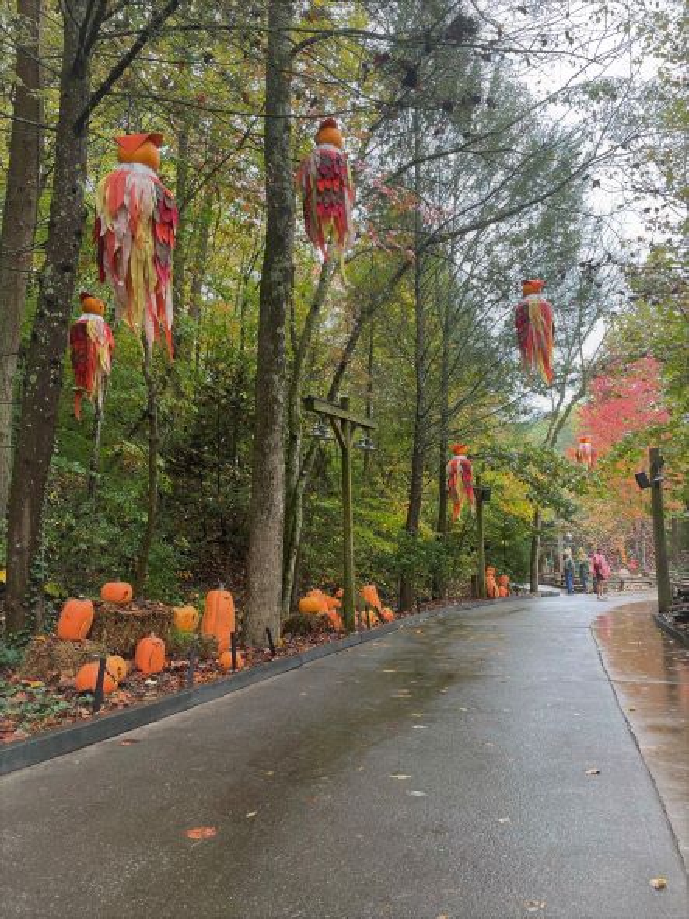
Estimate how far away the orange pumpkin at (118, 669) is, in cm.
666.0
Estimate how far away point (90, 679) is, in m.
6.23
